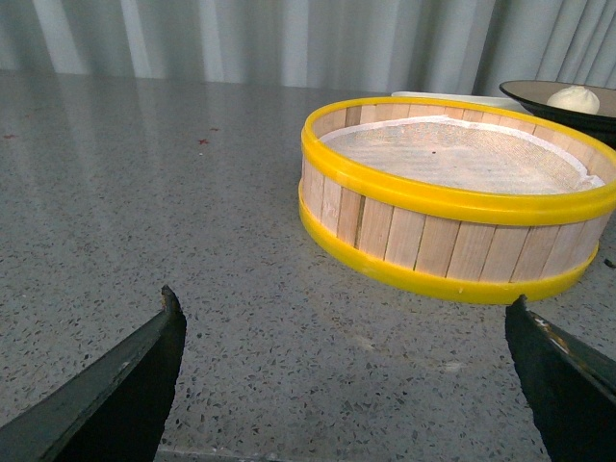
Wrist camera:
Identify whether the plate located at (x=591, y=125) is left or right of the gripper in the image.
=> Right
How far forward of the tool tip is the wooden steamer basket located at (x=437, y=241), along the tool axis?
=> 9.9 centimetres
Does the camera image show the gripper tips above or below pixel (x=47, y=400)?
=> Above
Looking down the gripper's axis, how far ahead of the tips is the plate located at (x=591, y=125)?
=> 26.8 centimetres
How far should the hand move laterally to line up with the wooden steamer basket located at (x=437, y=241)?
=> Right by 6.1 centimetres
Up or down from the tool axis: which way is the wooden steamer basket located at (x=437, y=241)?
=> Down
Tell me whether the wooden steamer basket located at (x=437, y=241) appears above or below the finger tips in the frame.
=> Above
